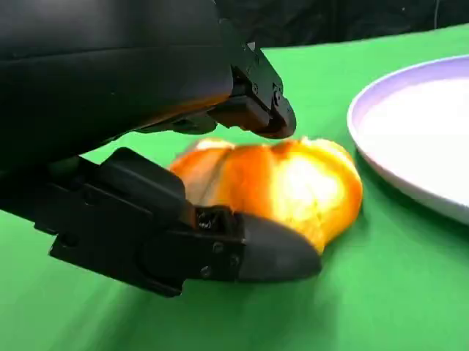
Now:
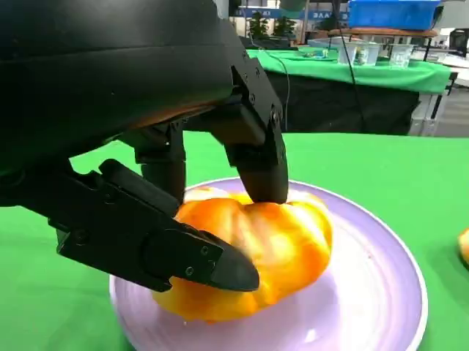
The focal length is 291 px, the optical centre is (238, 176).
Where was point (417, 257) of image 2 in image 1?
out of view
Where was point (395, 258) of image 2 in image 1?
out of view
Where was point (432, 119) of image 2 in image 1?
out of view
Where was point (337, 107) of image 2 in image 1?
out of view
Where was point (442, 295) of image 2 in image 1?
out of view
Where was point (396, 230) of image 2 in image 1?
out of view
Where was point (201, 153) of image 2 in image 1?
[370, 57]
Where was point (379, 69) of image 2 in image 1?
out of view
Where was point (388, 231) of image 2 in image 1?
out of view
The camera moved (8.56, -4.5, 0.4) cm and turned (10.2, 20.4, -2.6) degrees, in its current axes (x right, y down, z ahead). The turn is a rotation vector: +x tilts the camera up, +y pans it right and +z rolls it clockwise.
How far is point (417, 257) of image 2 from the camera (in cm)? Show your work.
Same point in image 1: out of view, so can't triangulate
Depth by eye ≈ 22.5 cm
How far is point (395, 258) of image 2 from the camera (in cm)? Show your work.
Same point in image 1: out of view, so can't triangulate
Depth by eye ≈ 20.0 cm
